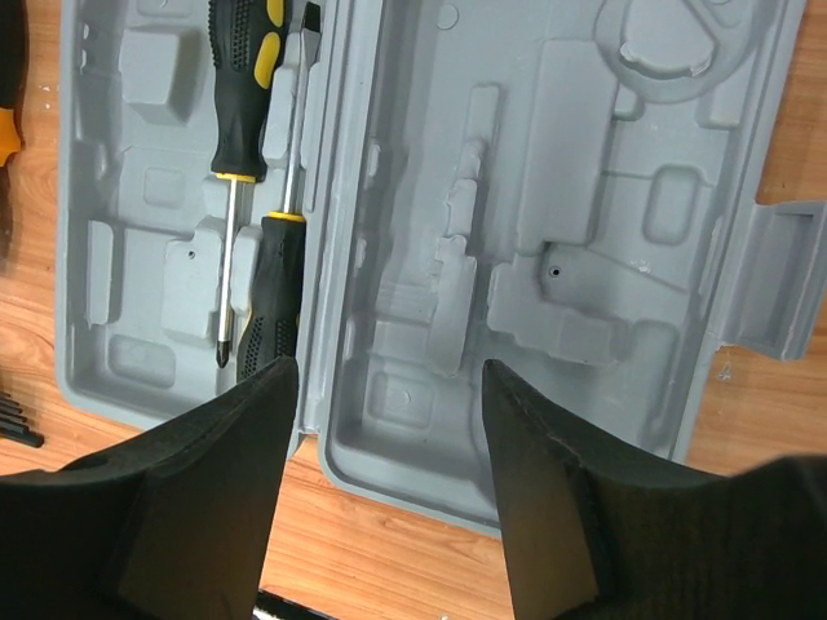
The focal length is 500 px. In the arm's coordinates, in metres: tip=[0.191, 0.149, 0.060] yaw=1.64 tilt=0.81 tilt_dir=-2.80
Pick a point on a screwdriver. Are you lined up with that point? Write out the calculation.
Screwdriver: pixel (248, 29)
Where the gripper would land if it went straight down: (418, 351)
Error right in the picture: about -0.056 m
Error up in the picture: about 0.112 m
Picture right, in the arm's axes = (cos(yaw), sin(yaw)) = (cos(1.64), sin(1.64)) = (-0.069, 0.998)
Picture up, in the arm's axes = (-sin(yaw), cos(yaw)) = (-0.998, -0.069)
Move = error right * picture right + error up * picture up = -0.056 * (-0.069, 0.998) + 0.112 * (-0.998, -0.069) = (-0.108, -0.064) m
Goal = tip + move = (0.191, 0.149) + (-0.108, -0.064) = (0.083, 0.085) m
Length of the move = sqrt((-0.108)^2 + (-0.064)^2) = 0.126 m
Lined up (within 0.02 m)? 0.126 >= 0.02, so no
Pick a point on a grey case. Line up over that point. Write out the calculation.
Grey case: pixel (533, 177)
Where the gripper would land if it went straight down: (418, 351)
Error right in the picture: about 0.039 m
Error up in the picture: about 0.059 m
Picture right, in the arm's axes = (cos(yaw), sin(yaw)) = (cos(1.64), sin(1.64)) = (-0.069, 0.998)
Picture up, in the arm's axes = (-sin(yaw), cos(yaw)) = (-0.998, -0.069)
Move = error right * picture right + error up * picture up = 0.039 * (-0.069, 0.998) + 0.059 * (-0.998, -0.069) = (-0.062, 0.035) m
Goal = tip + move = (0.191, 0.149) + (-0.062, 0.035) = (0.129, 0.184) m
Length of the move = sqrt((-0.062)^2 + 0.035^2) = 0.071 m
Lined up before moving (within 0.02 m)? 0.071 >= 0.02, so no
